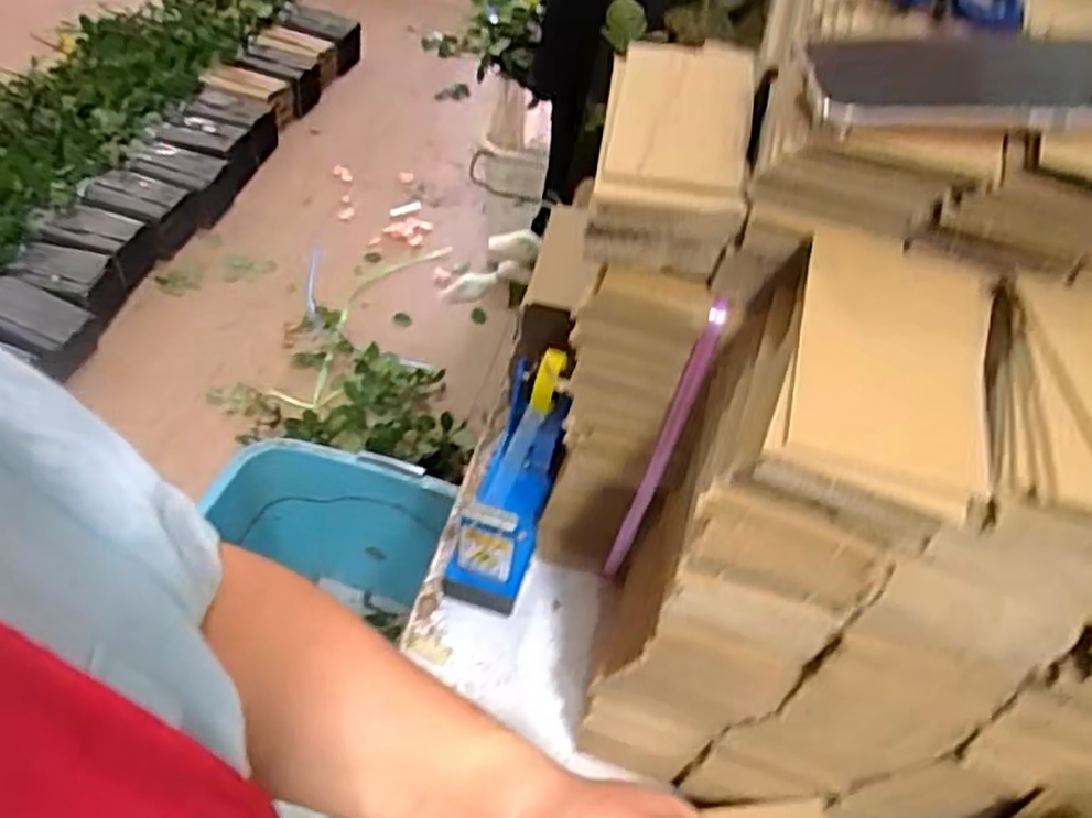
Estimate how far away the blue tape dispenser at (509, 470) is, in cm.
63.7
